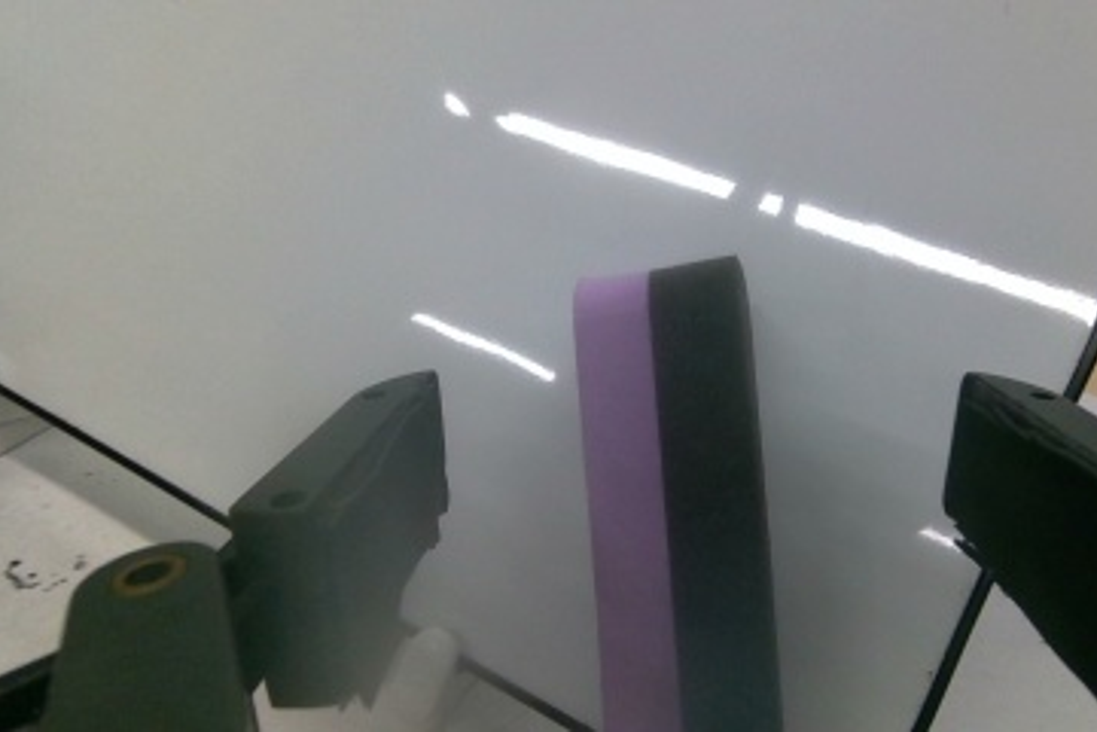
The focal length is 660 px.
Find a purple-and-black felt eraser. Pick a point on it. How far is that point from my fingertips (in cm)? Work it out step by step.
Where the fingertips would meet: pixel (687, 416), depth: about 11.2 cm
Purple-and-black felt eraser: pixel (662, 321), depth: about 10.7 cm
Ahead = object depth - fingertip depth = 10.7 - 11.2 = -0.5 cm
Right of the fingertips: about -0.4 cm
Down from the fingertips: about -1.6 cm
Total distance = sqrt(ahead^2 + right^2 + down^2) = sqrt((-0.5)^2 + (-0.4)^2 + (-1.6)^2) = 1.7 cm
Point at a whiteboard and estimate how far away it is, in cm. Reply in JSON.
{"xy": [312, 181], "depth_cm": 17.6}
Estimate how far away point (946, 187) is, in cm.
14.2
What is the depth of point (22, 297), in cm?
19.5
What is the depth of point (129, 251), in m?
0.19
